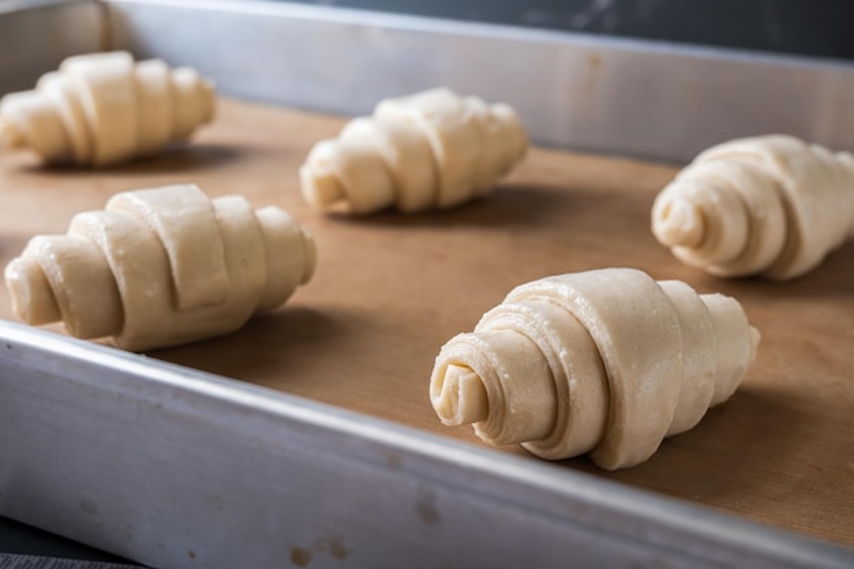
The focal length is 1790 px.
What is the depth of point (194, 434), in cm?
50.4
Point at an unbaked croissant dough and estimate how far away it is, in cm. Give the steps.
Location: (594, 365)
Endpoints: (430, 389), (757, 343)
Apparent size = √((757 - 430)² + (389 - 343)²) = 330 px
Real size ≈ 10.0 cm
Depth = focal length × real size / apparent size = 1790 × 10.0 / 330 = 54.2 cm
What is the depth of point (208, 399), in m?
0.498
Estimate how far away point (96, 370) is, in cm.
51.8
